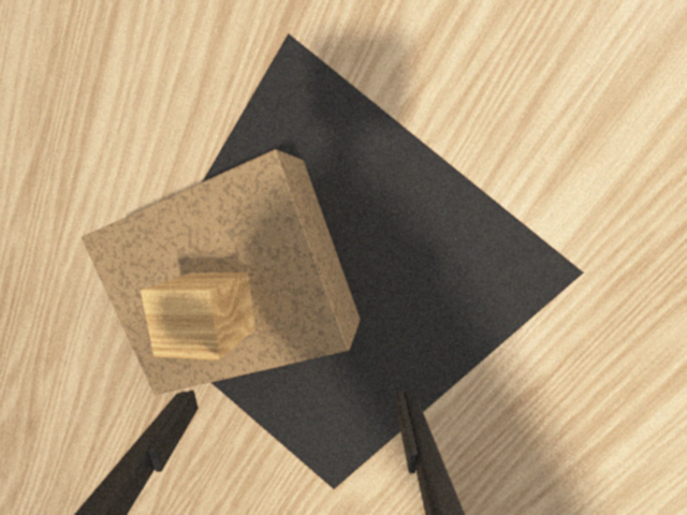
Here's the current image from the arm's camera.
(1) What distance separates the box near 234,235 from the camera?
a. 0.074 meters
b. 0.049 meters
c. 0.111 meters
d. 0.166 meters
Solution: d. 0.166 meters
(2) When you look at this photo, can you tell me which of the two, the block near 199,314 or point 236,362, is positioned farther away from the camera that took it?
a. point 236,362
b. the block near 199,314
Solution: a. point 236,362
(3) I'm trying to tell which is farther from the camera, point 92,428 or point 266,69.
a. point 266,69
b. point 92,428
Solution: b. point 92,428
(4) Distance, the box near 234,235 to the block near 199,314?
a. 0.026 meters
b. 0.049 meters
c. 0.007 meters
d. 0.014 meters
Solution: b. 0.049 meters
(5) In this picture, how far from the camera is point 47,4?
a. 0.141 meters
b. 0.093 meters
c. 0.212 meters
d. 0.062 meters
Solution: c. 0.212 meters
